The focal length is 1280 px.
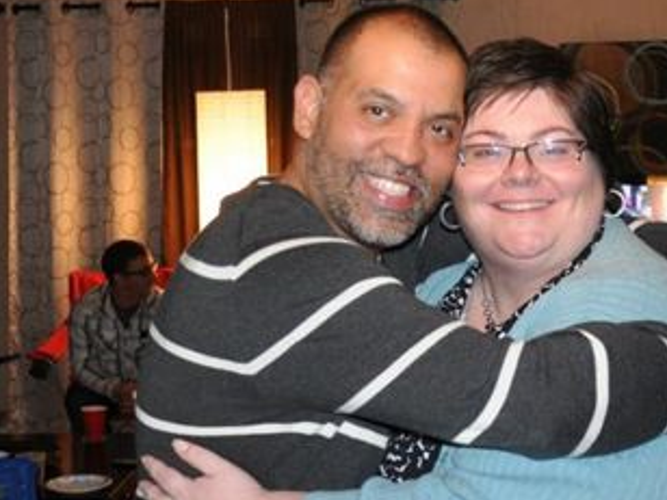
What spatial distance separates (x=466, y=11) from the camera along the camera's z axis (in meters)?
7.51

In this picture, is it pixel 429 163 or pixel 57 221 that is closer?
pixel 429 163

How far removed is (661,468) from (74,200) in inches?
263

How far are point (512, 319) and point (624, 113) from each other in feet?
20.0

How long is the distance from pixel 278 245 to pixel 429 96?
1.10 feet

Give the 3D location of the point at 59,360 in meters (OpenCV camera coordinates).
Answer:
(-1.59, 0.64, 7.58)

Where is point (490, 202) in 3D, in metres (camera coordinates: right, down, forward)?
(0.20, -0.06, 1.59)

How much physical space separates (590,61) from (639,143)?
560 mm

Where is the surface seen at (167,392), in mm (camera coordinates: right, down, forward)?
(-196, 170, 1536)

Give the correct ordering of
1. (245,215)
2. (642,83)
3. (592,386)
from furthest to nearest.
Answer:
(642,83)
(245,215)
(592,386)

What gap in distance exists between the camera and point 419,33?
5.51ft

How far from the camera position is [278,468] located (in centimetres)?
153

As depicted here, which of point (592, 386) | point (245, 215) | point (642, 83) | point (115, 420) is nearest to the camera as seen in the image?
point (592, 386)

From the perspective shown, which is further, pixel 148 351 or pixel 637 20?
pixel 637 20

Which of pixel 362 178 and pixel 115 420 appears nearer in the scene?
pixel 362 178

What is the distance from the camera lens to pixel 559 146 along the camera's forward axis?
5.12 ft

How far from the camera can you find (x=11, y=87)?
7.76 m

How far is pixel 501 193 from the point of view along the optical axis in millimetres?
1578

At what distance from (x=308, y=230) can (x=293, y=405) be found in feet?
0.67

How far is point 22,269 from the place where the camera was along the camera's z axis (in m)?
7.82

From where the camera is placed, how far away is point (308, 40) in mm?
7506

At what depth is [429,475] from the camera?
1.39 m

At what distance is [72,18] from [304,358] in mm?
6701
